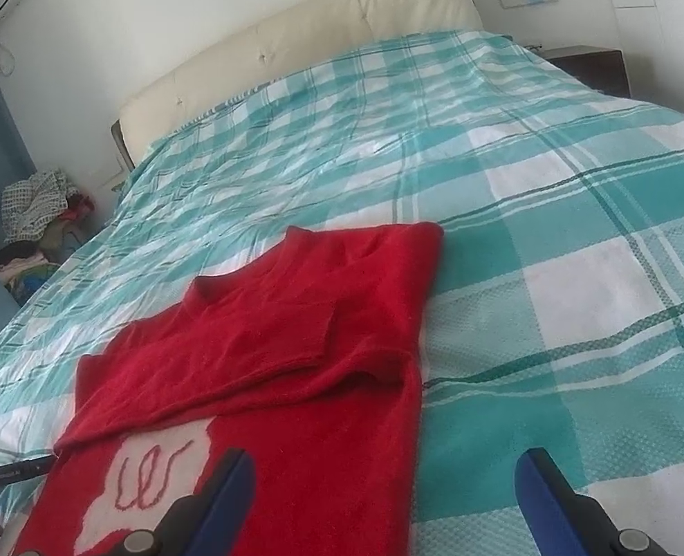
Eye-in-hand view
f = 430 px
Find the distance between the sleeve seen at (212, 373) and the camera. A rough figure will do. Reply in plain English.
The picture puts the sleeve seen at (212, 373) at a depth of 30 centimetres.
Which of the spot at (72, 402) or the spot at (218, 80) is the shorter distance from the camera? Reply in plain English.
Out of the spot at (72, 402) and the spot at (218, 80), closest to the camera is the spot at (72, 402).
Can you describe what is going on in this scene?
A red knitted garment lies partly folded on a bed with a checked cover, and the dark jaws of a gripper show at the bottom edge. Behind the bed are a cream headboard and pale walls. A pile of clothes or fabric sits off to the left, and a dark piece of furniture stands at the upper right.
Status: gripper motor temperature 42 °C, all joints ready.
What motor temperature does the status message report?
The gripper motor temperature is reported as 42 °C.
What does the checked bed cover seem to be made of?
Woven fabric
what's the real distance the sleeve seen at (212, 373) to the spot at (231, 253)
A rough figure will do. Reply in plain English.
The 3D distance between the sleeve seen at (212, 373) and the spot at (231, 253) comes to 24 centimetres.
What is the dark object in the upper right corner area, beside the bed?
A nightstand or small table
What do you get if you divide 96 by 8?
Dividing 96 by 8 gives 12.
